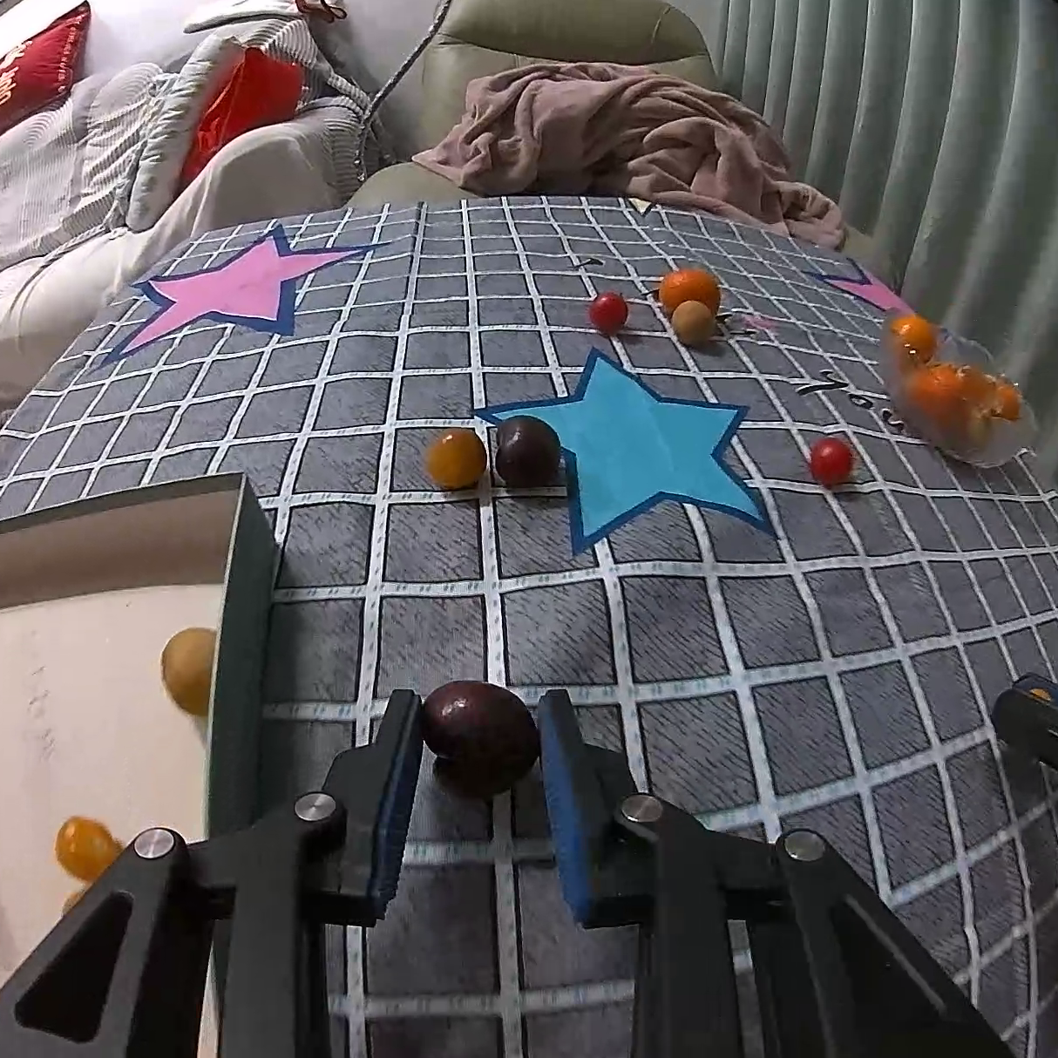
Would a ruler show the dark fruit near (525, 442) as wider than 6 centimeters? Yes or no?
No.
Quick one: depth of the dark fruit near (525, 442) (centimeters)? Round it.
I'd say 20 centimeters.
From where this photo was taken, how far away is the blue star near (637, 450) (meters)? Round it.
Looks like 0.22 meters.
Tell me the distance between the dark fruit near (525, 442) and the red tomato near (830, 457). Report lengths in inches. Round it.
About 6 inches, straight-line.
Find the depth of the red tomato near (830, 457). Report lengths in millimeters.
Somewhere near 202 millimeters.
